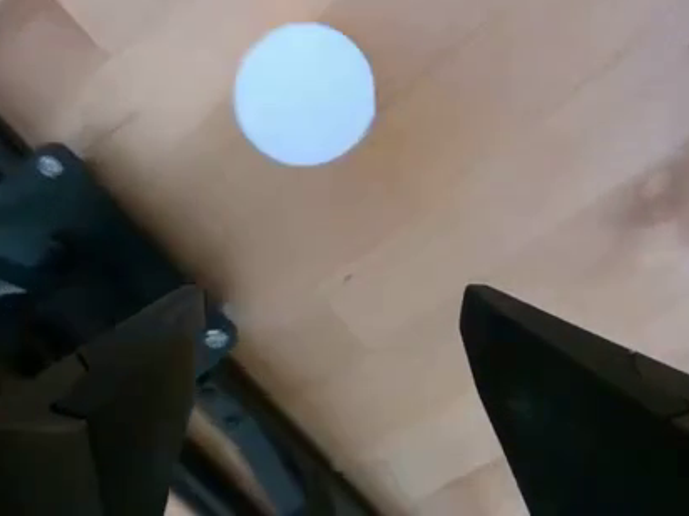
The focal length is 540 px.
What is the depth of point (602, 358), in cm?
7.4
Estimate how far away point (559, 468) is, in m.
0.07
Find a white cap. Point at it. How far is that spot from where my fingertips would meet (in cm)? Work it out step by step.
Where the fingertips would meet: pixel (330, 313), depth ≈ 11.0 cm
White cap: pixel (305, 94), depth ≈ 16.7 cm
Ahead = object depth - fingertip depth = 16.7 - 11.0 = 5.7 cm
Right of the fingertips ≈ -0.3 cm
Down from the fingertips ≈ -5.8 cm
Straight-line distance = √(ahead² + right² + down²) = √(5.7² + (-0.3)² + (-5.8)²) = 8.1 cm
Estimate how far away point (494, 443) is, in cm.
29.2
